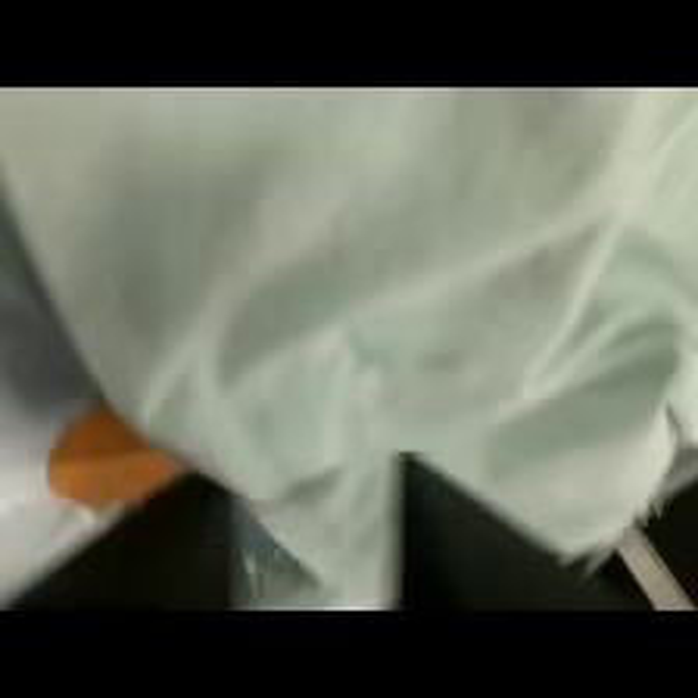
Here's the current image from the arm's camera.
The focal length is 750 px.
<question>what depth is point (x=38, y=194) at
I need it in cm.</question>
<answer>Around 11.2 cm.</answer>
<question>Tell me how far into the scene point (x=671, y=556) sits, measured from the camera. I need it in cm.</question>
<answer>Around 57.4 cm.</answer>
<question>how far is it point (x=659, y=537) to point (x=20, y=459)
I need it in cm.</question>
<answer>Around 55.5 cm.</answer>
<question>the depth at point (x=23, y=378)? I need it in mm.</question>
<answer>Around 132 mm.</answer>
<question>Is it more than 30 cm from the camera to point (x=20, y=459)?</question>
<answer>No.</answer>
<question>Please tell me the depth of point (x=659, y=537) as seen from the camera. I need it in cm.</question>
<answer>Around 58.3 cm.</answer>
